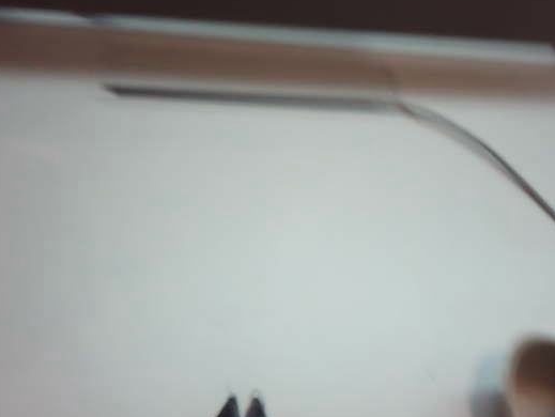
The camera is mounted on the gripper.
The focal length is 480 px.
**Estimate how far the spot at pixel (513, 85) lies from the spot at pixel (309, 356) in the physical scene. I need it in cm. Round it. Format: JSON**
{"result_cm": 55}

**From this vantage point, how far off is the spot at pixel (436, 251)? I need it in cm. Round it. Format: JSON**
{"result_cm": 50}

**How far would I have to move to get from the spot at pixel (410, 336) to the spot at pixel (14, 304) in a straight line? I need it in cm. Round it. Format: JSON**
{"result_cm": 34}

**Is the spot at pixel (14, 304) at less than 90 cm from the camera? Format: JSON**
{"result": true}

**Distance, the spot at pixel (533, 214) to the spot at pixel (304, 76)? I need it in cm. Round it. Format: JSON**
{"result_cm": 34}

**Find the distance between the spot at pixel (410, 336) and the camera. I need it in cm. Round it. Format: JSON**
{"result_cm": 43}

**please estimate depth for the spot at pixel (533, 214)
I need it in cm. Round it. Format: JSON**
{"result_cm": 56}

